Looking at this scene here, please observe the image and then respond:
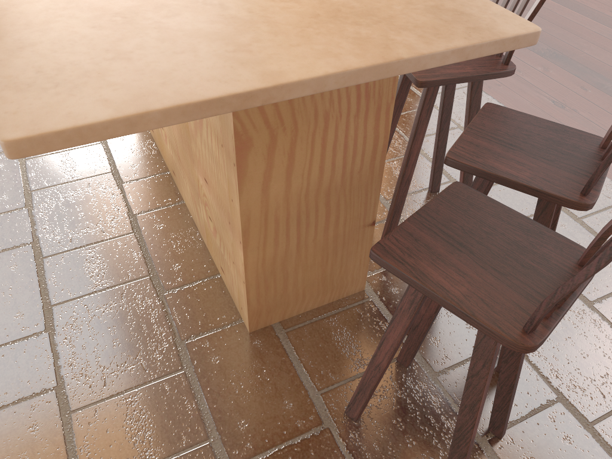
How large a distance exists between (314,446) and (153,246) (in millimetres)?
1186

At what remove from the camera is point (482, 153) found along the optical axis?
1579 millimetres

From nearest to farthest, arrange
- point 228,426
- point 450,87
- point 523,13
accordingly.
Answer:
point 228,426 → point 450,87 → point 523,13

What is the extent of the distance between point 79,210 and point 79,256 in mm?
333

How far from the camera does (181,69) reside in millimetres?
1065

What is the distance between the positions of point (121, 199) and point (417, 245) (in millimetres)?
1857

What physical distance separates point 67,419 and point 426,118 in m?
1.73

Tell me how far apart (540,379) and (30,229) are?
2.32 metres

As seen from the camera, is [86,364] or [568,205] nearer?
[568,205]

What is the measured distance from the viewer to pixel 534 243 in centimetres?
130

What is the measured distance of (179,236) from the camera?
98.6 inches

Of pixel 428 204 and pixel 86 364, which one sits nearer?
pixel 428 204

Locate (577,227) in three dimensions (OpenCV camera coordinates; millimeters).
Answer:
(1349, -10, 2632)

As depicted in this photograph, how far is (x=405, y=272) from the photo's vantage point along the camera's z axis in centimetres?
122

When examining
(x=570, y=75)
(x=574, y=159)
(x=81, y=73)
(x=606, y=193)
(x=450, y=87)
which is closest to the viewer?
(x=81, y=73)

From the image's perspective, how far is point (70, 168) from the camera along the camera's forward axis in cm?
286

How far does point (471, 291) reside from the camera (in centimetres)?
119

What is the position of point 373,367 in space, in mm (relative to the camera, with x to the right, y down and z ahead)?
(207, 424, 1633)

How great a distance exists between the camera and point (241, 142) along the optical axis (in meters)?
1.51

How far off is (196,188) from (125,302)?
1.84ft

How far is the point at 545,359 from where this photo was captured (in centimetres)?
207

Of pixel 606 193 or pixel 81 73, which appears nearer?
pixel 81 73

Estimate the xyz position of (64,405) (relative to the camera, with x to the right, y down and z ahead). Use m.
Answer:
(-0.85, 0.62, 1.87)
